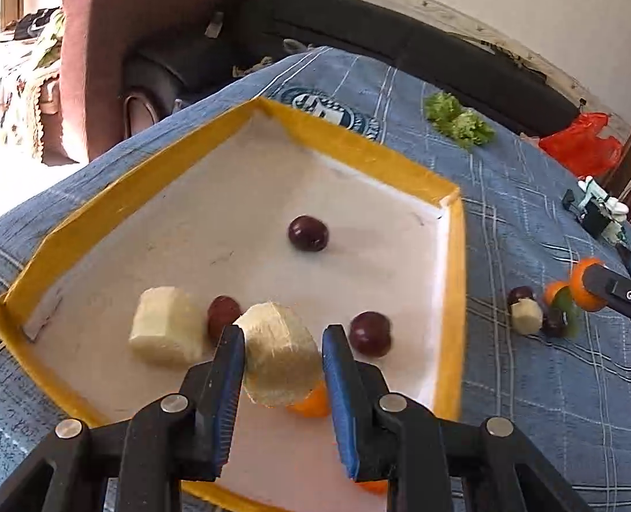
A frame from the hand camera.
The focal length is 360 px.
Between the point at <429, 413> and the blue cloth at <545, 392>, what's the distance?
24.7cm.
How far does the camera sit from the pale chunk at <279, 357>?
11.4cm.
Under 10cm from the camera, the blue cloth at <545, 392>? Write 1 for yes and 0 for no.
0
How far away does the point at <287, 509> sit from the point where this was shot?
13.5cm.
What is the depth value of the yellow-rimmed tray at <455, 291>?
23.5cm.
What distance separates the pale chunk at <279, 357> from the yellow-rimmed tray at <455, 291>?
16.3cm.
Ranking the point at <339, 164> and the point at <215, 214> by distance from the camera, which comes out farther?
The point at <339, 164>.
